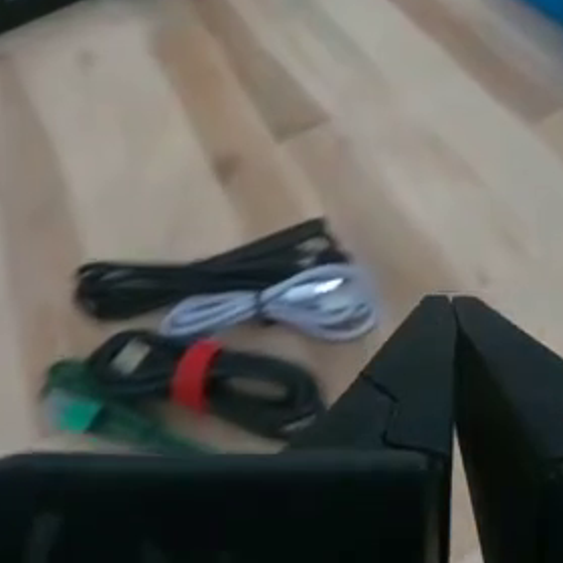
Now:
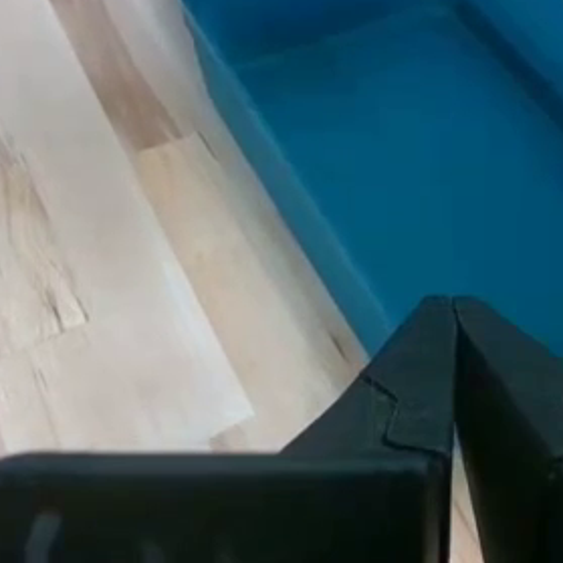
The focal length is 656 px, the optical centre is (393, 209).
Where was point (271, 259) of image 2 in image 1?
out of view
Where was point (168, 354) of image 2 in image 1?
out of view
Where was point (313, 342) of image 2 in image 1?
out of view
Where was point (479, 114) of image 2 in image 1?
out of view
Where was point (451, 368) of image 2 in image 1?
on the gripper
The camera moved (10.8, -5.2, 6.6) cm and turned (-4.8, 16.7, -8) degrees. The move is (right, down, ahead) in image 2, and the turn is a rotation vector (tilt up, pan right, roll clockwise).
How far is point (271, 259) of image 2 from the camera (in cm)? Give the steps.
Same point in image 1: out of view, so can't triangulate
Depth: about 31.1 cm
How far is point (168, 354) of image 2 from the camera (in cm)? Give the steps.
Same point in image 1: out of view, so can't triangulate
Depth: about 27.8 cm
